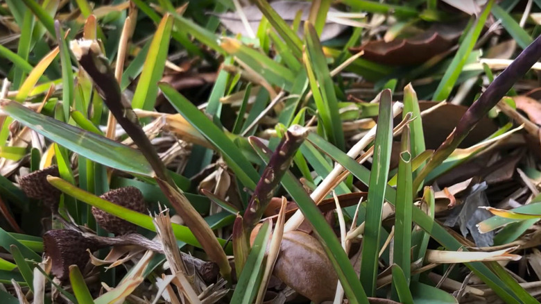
how wide would u say the yellowing grass blade located at (153, 66) is
Answer: 0.7 cm
Which is further into the scene, the dark purple stalk located at (147, 148) or the dead leaf fragment located at (413, 46)?
(A) the dead leaf fragment (B) the dark purple stalk
Answer: A
Determine the length of the dark purple stalk located at (147, 148).
(A) 12.4 cm (B) 6.2 cm (C) 3.1 cm (D) 1.5 cm
Answer: B
